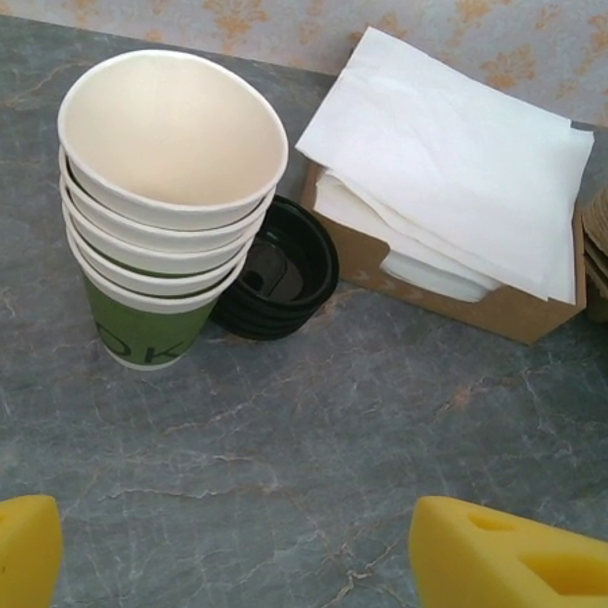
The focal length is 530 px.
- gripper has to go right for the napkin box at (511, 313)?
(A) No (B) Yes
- (B)
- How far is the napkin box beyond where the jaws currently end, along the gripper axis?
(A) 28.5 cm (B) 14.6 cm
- (A)
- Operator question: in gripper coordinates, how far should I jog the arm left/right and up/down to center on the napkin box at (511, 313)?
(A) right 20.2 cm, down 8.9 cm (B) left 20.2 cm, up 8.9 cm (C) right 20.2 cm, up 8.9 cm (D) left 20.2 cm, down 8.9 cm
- (A)
